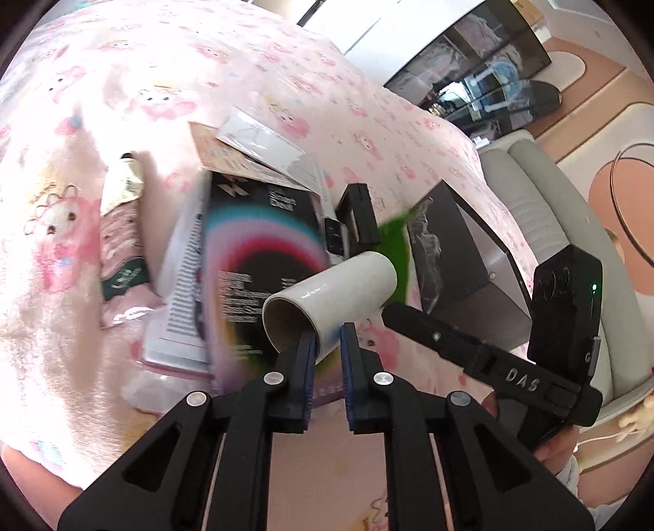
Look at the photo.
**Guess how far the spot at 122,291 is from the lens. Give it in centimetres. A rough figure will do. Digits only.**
11

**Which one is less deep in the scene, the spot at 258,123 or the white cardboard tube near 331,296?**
white cardboard tube near 331,296

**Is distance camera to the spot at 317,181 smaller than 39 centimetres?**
yes

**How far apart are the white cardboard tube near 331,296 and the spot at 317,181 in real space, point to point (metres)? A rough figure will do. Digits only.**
0.19

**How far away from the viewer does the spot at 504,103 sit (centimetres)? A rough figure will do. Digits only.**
142

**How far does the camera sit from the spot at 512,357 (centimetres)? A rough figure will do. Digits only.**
9

